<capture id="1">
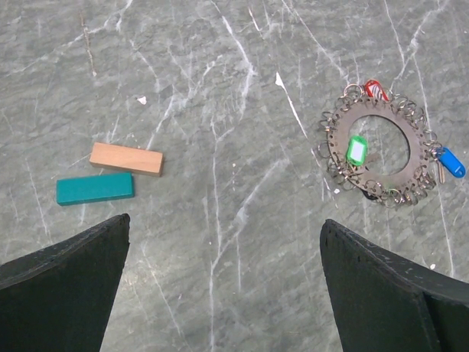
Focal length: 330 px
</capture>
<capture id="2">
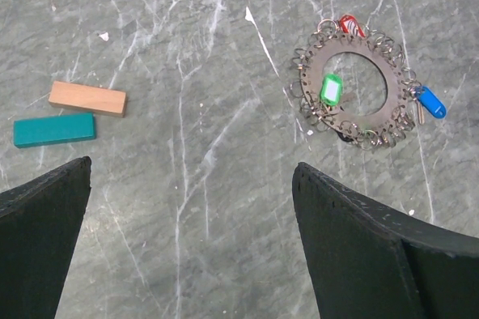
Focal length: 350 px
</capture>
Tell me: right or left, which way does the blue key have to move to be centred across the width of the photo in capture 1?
left
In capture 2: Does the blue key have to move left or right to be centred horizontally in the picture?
left
